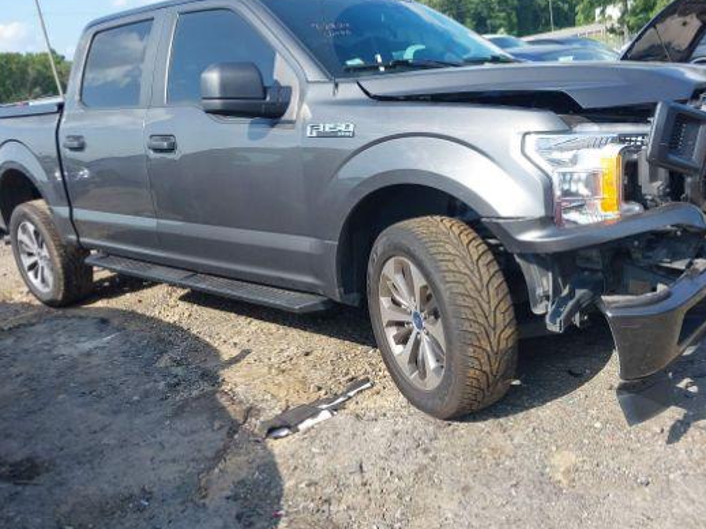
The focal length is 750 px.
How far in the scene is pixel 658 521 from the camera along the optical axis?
8.18ft

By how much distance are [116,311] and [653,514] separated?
4.12 m

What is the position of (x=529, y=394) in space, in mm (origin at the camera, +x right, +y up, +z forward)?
(811, -597, 3414)

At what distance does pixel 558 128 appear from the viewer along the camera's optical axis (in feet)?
8.93

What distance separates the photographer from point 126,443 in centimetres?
346

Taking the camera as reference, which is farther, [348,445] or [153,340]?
[153,340]

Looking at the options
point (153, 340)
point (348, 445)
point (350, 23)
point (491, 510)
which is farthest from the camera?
point (153, 340)

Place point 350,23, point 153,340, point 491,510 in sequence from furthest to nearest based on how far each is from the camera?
point 153,340
point 350,23
point 491,510

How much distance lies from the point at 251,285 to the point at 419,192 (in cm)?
118

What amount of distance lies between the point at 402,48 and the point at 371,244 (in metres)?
1.07

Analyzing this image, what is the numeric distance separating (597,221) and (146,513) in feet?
6.61

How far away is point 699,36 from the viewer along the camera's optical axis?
3895 millimetres

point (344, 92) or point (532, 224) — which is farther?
point (344, 92)

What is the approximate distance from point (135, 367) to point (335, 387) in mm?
1328

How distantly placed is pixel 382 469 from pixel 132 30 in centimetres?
327

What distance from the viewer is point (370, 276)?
3426 mm

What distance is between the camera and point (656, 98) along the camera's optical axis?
276 cm

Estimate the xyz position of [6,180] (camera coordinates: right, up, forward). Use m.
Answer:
(-2.74, 0.66, 5.99)

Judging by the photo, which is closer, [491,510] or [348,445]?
[491,510]

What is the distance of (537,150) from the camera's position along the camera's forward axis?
2.72 meters

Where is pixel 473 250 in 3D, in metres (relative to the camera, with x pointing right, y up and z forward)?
(0.49, 0.06, 2.99)

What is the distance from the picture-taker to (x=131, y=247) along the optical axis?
4.89 metres

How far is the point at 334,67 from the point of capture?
358 cm
